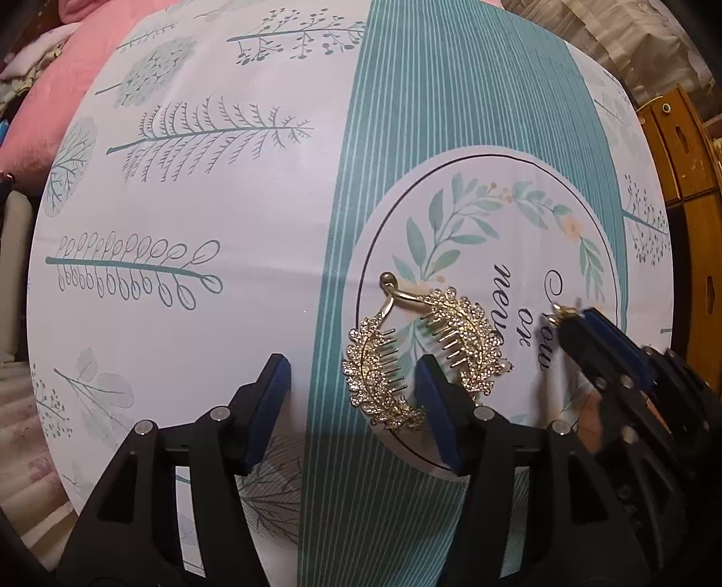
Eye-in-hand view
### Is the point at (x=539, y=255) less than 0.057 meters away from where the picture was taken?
No.

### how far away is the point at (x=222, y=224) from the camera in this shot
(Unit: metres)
0.128 meters.

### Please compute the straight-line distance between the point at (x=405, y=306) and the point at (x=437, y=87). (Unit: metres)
0.139 meters.

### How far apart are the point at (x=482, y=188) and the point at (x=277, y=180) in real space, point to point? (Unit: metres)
0.110 meters.

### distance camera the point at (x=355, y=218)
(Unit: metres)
0.131 meters.

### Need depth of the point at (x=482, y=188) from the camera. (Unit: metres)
0.135 meters.

